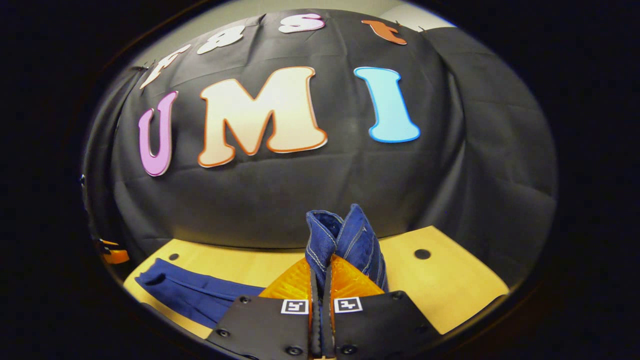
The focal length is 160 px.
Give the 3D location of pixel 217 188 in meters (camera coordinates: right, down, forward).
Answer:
(-0.303, 0.015, 0.400)

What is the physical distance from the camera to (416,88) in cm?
33.9

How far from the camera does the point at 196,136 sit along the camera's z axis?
0.329 metres

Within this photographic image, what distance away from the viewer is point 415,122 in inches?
14.66

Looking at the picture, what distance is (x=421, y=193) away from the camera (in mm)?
458

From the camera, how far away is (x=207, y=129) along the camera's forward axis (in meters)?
0.330

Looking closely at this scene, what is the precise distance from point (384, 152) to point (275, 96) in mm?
329

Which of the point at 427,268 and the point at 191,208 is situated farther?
the point at 191,208

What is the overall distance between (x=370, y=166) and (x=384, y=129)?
0.395 feet

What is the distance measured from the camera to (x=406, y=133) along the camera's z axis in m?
0.383

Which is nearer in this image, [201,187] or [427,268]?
[427,268]

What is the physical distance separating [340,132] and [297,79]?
19.4 cm

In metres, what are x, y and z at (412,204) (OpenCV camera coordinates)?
(0.308, 0.079, 0.467)

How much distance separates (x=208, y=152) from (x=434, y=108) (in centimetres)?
69.5

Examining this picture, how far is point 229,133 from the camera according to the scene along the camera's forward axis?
1.146 feet

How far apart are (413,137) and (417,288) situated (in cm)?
45.4

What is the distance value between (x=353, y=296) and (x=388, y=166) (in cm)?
40.1

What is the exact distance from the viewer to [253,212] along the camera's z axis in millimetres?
426

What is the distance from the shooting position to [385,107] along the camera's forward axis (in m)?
0.356

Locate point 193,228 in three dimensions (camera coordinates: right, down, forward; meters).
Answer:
(-0.454, 0.182, 0.414)
